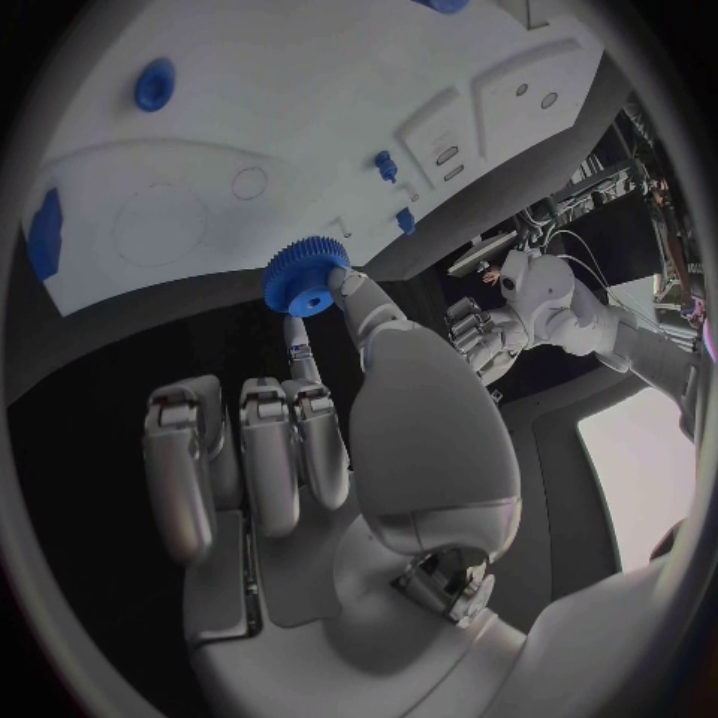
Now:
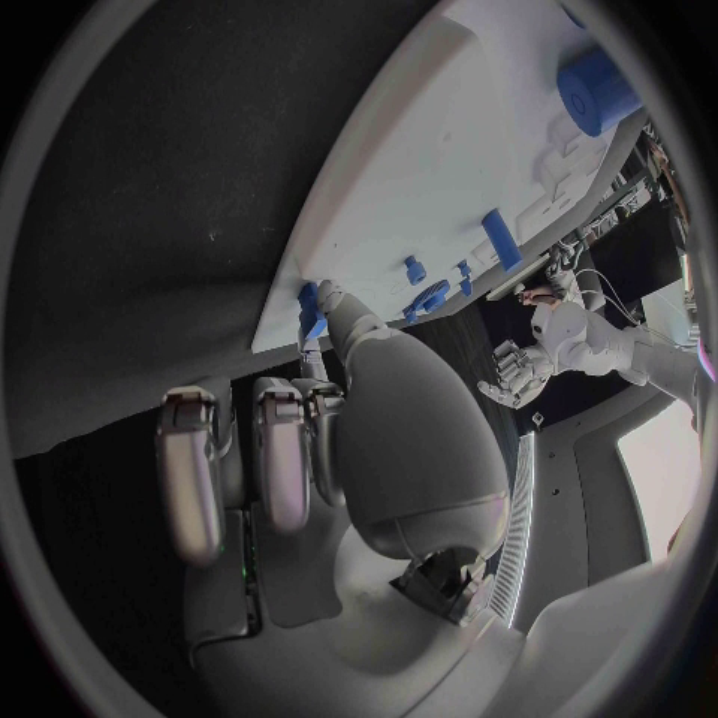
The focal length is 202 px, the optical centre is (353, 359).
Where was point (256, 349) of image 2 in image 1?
[69, 308]
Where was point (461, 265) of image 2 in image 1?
[378, 158]
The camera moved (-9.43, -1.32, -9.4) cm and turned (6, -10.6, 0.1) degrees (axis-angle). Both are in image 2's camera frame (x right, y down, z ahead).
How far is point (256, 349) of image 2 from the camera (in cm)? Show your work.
In image 1: (69, 308)
Lens distortion: too large to triangulate
Depth by eye ≈ 18.4 cm
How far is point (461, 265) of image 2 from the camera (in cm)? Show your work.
In image 1: (378, 158)
Lens distortion: too large to triangulate
Depth by eye ≈ 22.3 cm
